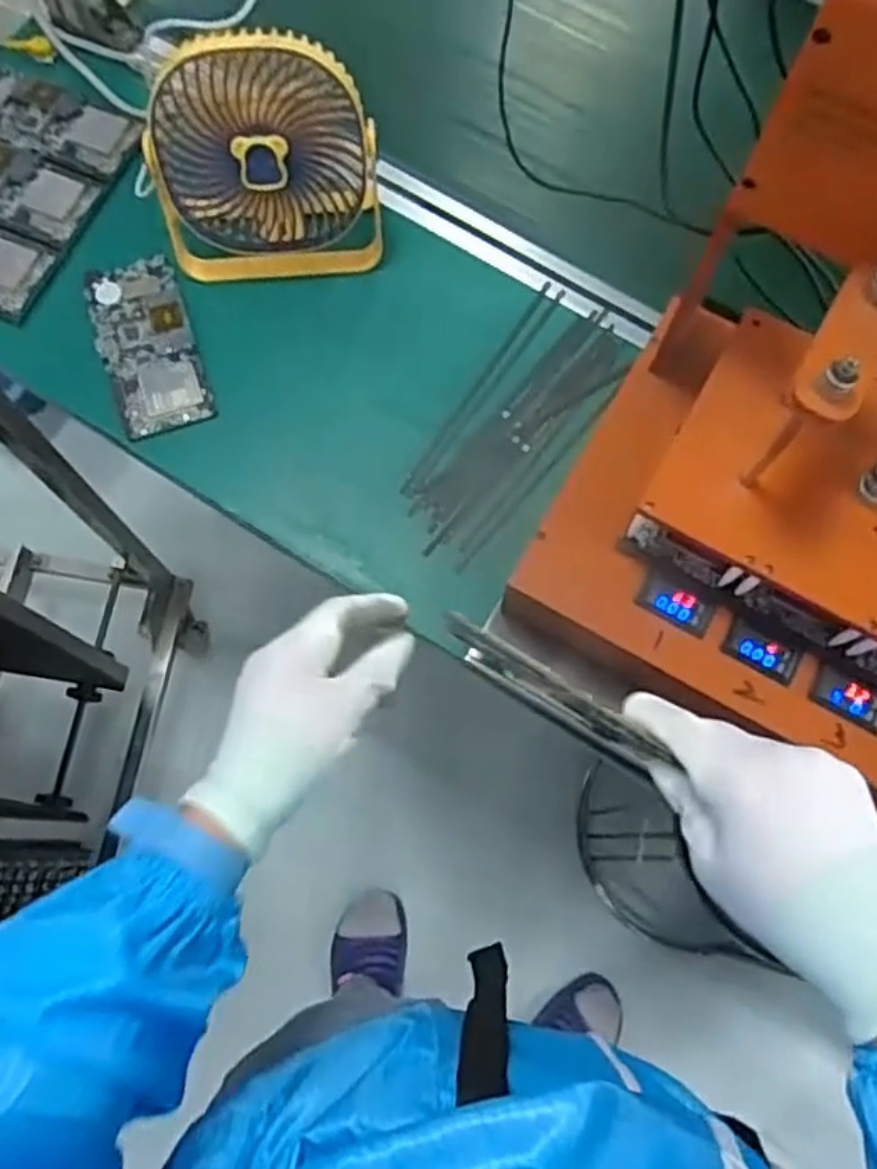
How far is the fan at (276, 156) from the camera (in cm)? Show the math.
Edges: (262, 30), (262, 280)
Actual size: about 18.6 cm
Apparent size = 280 - 30 = 250 px
Focal length: about 840 px
Depth = focal length * actual size / apparent size = 840 * 18.6 / 250 = 62.5 cm
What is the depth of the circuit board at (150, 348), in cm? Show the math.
Edges: (121, 267), (171, 431)
Actual size: about 13.5 cm
Apparent size = sqrt((171 - 121)^2 + (431 - 267)^2) = 171 px
Depth = focal length * actual size / apparent size = 840 * 13.5 / 171 = 66.3 cm
